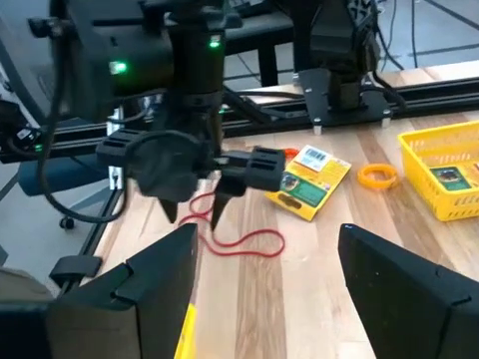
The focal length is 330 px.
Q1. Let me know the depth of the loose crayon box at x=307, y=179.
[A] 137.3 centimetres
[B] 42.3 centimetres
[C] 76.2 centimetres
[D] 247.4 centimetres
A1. [B] 42.3 centimetres

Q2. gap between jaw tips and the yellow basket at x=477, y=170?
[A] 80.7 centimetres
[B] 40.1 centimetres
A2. [B] 40.1 centimetres

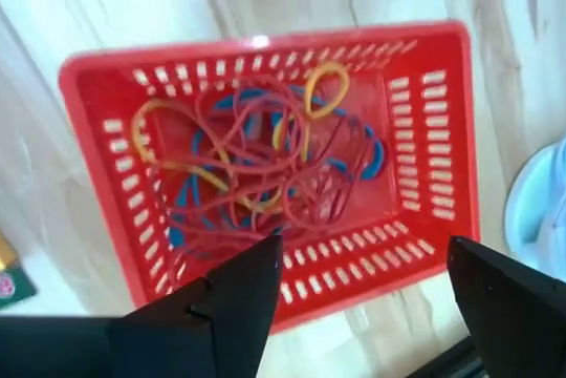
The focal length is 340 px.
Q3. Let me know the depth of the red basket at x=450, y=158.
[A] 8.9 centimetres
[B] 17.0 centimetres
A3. [B] 17.0 centimetres

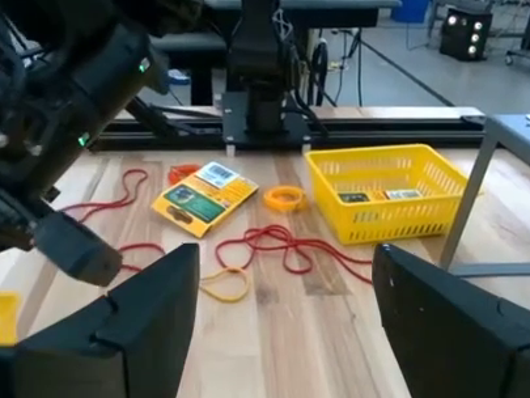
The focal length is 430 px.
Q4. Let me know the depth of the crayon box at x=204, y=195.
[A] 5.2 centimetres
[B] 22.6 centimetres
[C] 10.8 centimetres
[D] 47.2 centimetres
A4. [D] 47.2 centimetres

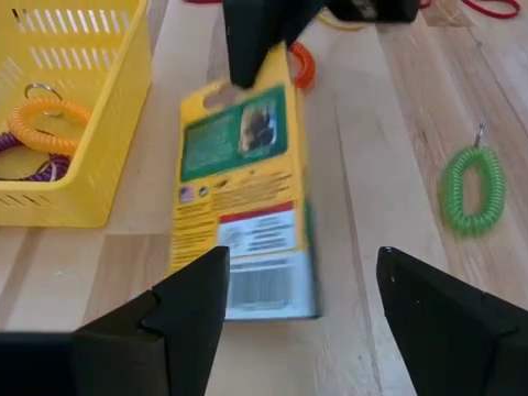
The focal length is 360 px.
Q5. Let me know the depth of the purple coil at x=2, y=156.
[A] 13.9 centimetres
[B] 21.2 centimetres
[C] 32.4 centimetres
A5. [B] 21.2 centimetres

